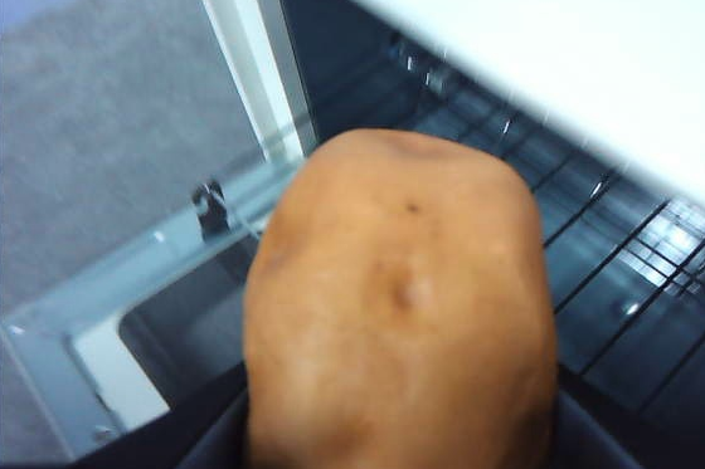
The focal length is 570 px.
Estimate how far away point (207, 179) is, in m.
0.368
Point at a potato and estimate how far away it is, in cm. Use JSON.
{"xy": [398, 343], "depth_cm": 8.3}
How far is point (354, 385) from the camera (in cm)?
8.1
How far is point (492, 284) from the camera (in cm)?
8.9
